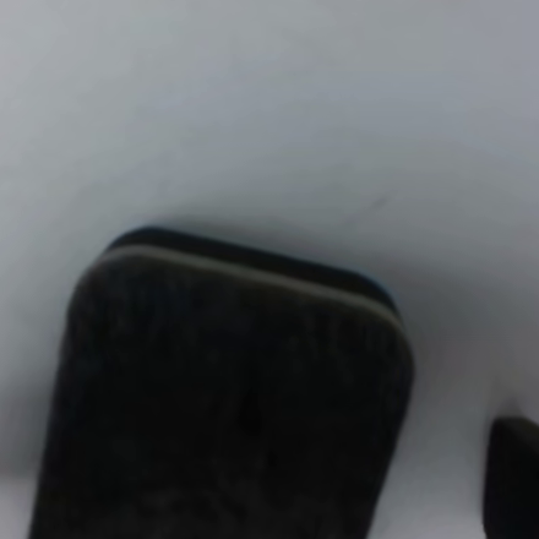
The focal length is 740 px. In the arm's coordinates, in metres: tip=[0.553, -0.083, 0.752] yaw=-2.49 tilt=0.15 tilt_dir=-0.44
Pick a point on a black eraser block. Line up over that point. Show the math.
Black eraser block: at (227, 403)
Going straight down, the gripper lands at: (227, 458)
Error right in the picture ≈ 0.000 m
Error up in the picture ≈ 0.012 m
Picture right, in the arm's axes = (cos(yaw), sin(yaw)) = (cos(-2.49), sin(-2.49)) = (-0.795, -0.606)
Picture up, in the arm's axes = (-sin(yaw), cos(yaw)) = (0.606, -0.795)
Move = error right × picture right + error up × picture up = 0.000 × (-0.795, -0.606) + 0.012 × (0.606, -0.795) = (0.007, -0.010) m
Goal = tip + move = (0.553, -0.083) + (0.007, -0.010) = (0.560, -0.093) m
Distance to move = √(0.007² + (-0.010)²) = 0.012 m
Lined up before moving (within 0.02 m)? 0.012 < 0.02, so yes
